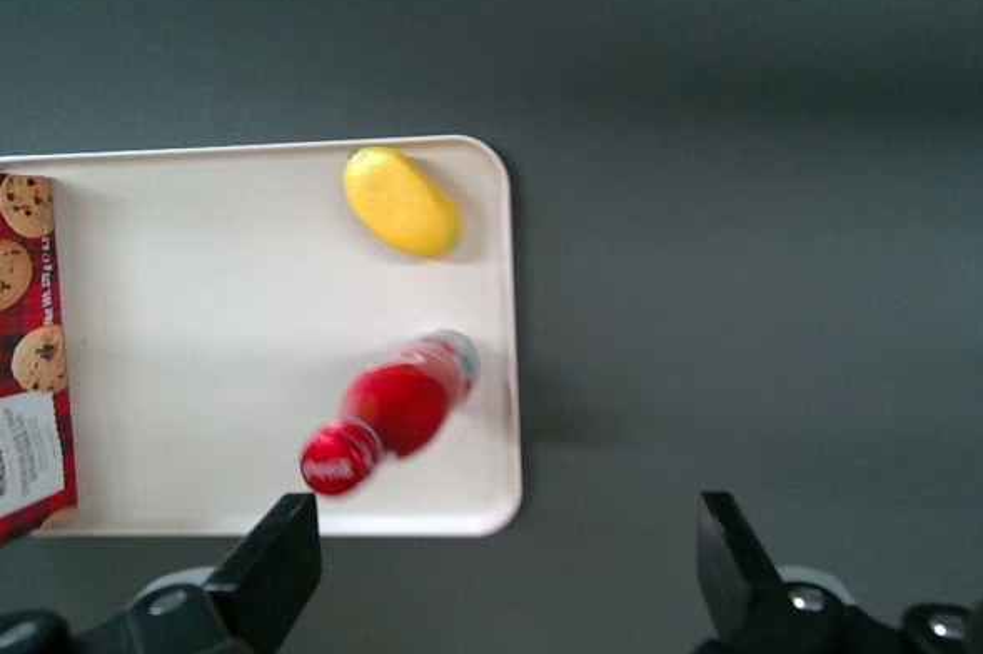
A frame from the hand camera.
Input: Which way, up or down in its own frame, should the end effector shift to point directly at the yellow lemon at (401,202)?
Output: up
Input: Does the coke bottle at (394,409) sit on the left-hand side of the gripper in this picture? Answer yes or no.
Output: yes
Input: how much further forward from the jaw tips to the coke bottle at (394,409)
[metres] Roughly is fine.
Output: 0.13
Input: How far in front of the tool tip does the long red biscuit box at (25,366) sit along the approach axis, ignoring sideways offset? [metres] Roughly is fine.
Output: 0.26
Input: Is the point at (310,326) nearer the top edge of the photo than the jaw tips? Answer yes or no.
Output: yes
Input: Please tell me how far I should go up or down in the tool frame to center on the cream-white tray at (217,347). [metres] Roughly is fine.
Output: down by 0.03
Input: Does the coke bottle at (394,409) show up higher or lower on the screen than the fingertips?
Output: higher
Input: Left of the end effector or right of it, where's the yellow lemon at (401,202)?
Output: left
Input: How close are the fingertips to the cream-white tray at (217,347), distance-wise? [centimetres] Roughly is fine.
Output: 36
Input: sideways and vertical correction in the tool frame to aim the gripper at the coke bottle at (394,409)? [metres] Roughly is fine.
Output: left by 0.06 / down by 0.02
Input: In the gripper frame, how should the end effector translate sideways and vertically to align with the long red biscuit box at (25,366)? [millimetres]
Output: left by 329 / down by 35
